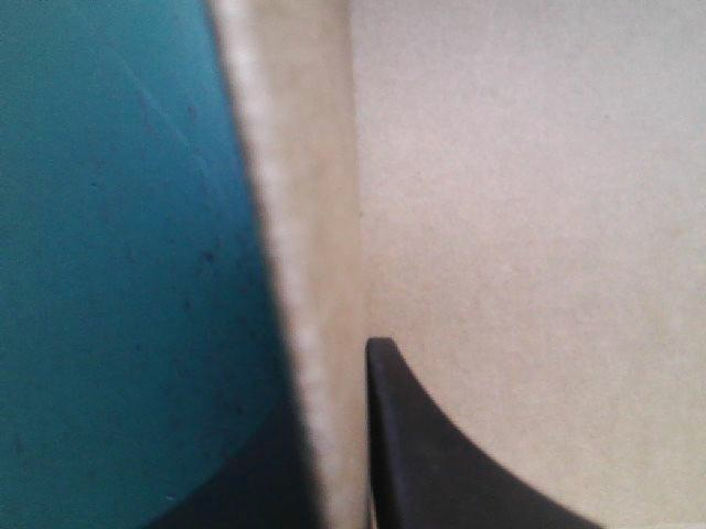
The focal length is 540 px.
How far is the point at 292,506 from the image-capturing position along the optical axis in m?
0.062

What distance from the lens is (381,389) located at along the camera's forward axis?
93 millimetres

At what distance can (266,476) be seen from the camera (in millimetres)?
70

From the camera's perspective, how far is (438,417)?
0.085 m

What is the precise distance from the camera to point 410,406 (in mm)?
88

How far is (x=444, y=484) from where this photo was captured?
66 millimetres

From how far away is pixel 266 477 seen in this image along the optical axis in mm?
69

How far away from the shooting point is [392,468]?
71 millimetres

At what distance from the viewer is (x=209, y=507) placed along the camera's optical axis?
0.205 feet

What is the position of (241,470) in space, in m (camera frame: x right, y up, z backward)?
(-0.014, -0.030, -0.072)

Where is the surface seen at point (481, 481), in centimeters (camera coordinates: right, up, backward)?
(1.6, -3.0, -6.7)
